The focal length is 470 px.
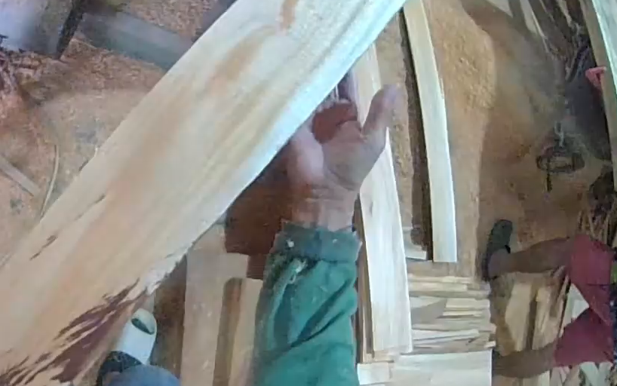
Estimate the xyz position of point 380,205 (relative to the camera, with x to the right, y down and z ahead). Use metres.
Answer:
(0.182, 0.028, 1.161)

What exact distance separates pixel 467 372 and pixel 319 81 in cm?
118.8

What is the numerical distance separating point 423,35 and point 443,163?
523 millimetres

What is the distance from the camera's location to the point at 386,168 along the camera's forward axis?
1189mm

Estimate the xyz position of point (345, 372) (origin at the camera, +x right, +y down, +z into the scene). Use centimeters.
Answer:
(3.9, 15.2, 38.6)

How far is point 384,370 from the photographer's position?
1.11 meters

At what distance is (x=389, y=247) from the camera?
1.14 m

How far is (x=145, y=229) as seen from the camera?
0.40 metres

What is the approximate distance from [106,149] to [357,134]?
0.24m

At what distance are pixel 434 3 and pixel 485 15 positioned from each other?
0.33 meters

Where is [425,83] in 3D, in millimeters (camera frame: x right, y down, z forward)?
(472, -421, 1735)

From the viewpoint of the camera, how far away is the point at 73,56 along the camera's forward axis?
3.914 ft

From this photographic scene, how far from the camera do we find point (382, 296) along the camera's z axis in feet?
3.63

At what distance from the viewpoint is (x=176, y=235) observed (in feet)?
1.32

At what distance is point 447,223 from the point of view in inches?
63.90

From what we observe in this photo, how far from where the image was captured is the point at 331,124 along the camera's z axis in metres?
0.47
